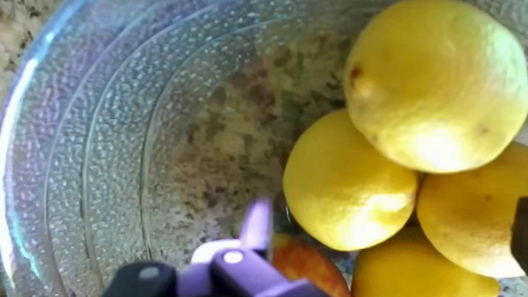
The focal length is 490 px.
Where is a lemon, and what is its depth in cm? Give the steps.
Position in the image: (436, 76)
Edges: (361, 32), (512, 138)
Size in the image = √((512 - 361)² + (138 - 32)²) = 184 px
Actual size ≈ 6.2 cm
Depth = focal length × actual size / size in the image = 490 × 6.2 / 184 = 16.5 cm
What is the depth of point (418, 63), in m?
0.15
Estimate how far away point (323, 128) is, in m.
0.21
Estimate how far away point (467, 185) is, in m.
0.19
